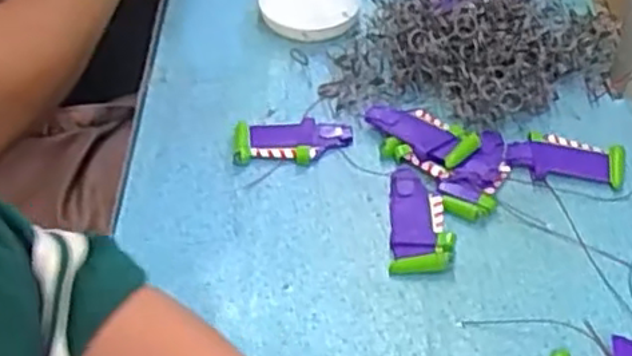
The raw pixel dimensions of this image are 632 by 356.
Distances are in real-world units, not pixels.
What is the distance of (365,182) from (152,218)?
0.156m

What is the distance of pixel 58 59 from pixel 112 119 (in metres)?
0.106

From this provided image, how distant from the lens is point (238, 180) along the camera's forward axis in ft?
1.980

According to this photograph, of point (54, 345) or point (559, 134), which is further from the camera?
point (559, 134)

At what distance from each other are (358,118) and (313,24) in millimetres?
127

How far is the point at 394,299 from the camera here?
52.1 centimetres

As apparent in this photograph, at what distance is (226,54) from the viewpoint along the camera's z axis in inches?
27.87

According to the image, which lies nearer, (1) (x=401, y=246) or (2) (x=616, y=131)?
(1) (x=401, y=246)

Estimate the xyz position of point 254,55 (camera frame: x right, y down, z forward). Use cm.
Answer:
(-5.3, -10.8, 70.9)

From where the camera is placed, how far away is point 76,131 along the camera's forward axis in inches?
30.67

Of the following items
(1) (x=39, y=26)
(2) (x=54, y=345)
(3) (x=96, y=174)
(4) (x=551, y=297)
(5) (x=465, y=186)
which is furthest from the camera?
(3) (x=96, y=174)

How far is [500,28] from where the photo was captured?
63.1cm

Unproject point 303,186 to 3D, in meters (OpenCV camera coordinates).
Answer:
(-0.008, 0.007, 0.596)

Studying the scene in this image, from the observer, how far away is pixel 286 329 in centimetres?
51.2

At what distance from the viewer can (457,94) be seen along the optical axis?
64.2 cm

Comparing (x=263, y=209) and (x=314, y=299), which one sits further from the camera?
(x=263, y=209)

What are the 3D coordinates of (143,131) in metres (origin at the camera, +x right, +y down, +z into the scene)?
(-0.135, -0.036, 0.646)

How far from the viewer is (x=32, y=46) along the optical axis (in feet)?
2.292

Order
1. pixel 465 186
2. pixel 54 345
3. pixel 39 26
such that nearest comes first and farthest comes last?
pixel 54 345 < pixel 465 186 < pixel 39 26

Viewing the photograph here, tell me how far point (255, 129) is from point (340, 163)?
7.5cm

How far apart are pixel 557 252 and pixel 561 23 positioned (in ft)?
0.804

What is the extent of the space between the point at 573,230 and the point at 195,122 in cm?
31.0

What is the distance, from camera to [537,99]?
2.063 ft
